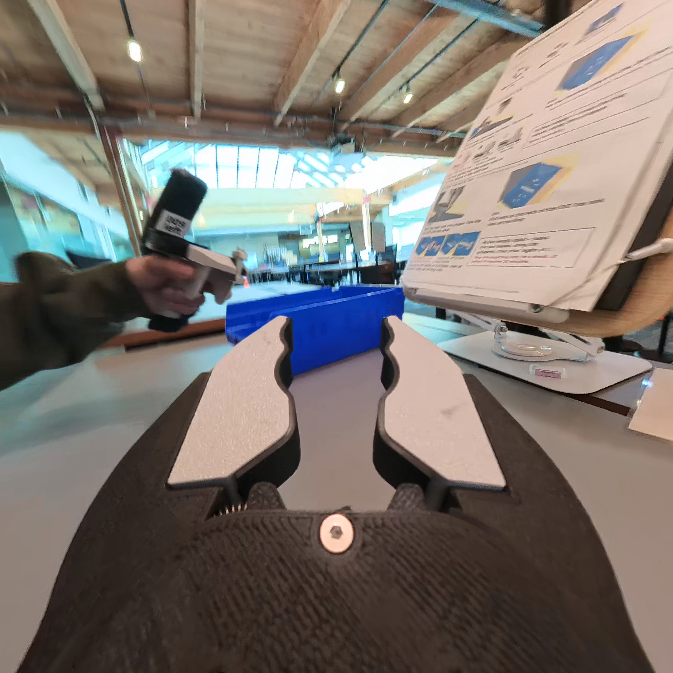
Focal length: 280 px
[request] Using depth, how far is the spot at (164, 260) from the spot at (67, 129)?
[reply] 543.3cm.
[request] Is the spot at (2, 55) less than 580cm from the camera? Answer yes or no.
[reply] Yes.
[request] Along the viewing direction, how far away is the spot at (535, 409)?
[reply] 28.8cm.
